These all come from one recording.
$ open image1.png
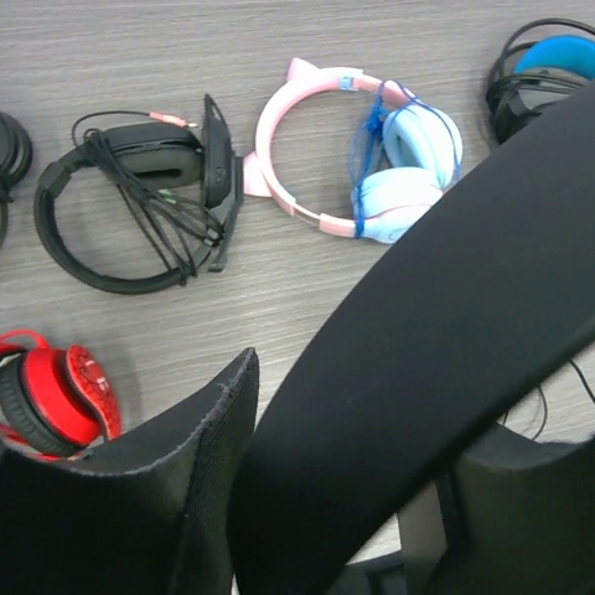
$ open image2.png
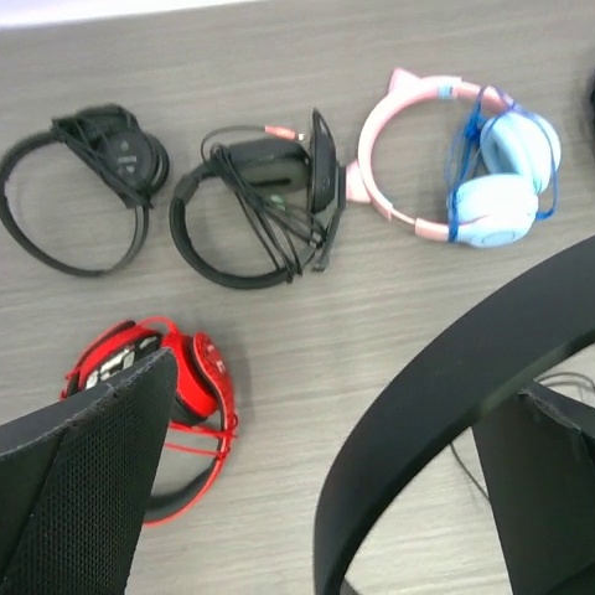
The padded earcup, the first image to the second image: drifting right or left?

right

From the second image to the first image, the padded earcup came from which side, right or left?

right

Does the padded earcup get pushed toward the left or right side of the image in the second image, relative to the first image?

right

